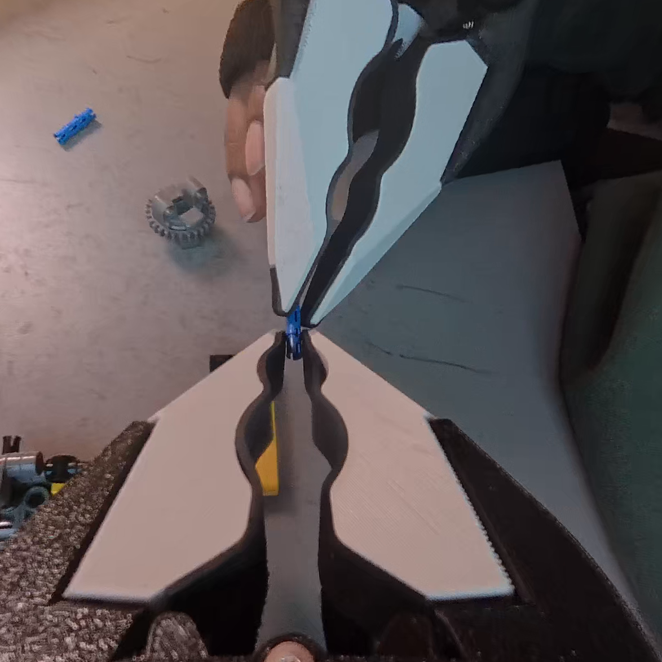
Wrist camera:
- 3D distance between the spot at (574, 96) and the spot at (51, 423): 33.7 centimetres
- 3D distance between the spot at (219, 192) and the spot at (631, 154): 26.6 centimetres
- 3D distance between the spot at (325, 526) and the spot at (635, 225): 24.7 centimetres
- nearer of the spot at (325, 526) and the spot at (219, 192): the spot at (325, 526)
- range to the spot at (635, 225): 24.7 centimetres
